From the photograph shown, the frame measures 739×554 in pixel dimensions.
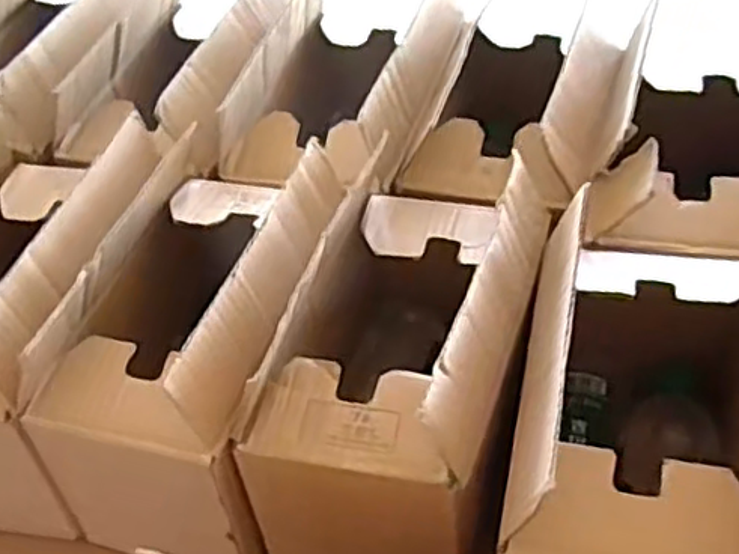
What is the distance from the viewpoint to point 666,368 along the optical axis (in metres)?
0.644

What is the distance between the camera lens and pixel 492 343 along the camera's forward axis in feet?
1.733

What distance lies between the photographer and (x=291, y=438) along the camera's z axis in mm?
516

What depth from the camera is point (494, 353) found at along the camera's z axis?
52.8 centimetres

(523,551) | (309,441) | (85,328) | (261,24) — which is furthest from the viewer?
(261,24)

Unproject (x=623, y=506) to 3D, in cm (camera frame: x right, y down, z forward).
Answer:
(13.1, 11.9, 46.8)

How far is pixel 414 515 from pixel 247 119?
32.4 cm

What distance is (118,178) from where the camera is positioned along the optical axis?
60.7 centimetres

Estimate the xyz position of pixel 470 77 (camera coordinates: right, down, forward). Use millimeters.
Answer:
(84, -166, 745)

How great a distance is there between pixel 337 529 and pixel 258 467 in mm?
72

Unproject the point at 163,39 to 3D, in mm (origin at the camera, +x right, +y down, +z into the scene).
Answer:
(-187, -215, 808)

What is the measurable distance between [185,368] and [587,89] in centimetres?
35.5

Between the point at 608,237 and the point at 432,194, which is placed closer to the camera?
the point at 608,237

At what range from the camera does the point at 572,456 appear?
1.569 ft

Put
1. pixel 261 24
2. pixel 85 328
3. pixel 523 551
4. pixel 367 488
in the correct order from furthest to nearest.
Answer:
pixel 261 24
pixel 367 488
pixel 85 328
pixel 523 551

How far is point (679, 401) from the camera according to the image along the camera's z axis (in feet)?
2.064

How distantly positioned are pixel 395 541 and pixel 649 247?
10.40 inches

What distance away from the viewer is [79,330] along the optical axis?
1.890 ft

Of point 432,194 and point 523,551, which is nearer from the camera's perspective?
point 523,551

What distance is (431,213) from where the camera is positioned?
63.5 centimetres

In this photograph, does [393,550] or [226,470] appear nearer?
[226,470]

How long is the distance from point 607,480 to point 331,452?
0.151 m

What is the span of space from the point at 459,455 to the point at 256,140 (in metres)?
0.319
